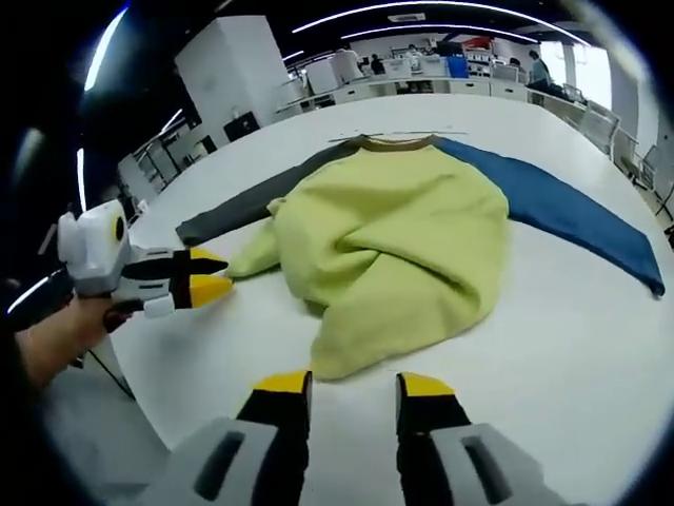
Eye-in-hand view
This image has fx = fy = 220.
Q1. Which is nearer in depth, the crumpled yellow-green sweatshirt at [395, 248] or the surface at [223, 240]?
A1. crumpled yellow-green sweatshirt at [395, 248]

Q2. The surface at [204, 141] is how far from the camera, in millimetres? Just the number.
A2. 2397

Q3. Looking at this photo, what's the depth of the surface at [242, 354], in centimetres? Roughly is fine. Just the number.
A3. 15

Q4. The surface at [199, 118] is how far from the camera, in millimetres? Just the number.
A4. 2019

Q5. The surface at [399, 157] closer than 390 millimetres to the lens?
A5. Yes

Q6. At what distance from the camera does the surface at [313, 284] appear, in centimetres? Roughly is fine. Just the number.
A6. 15

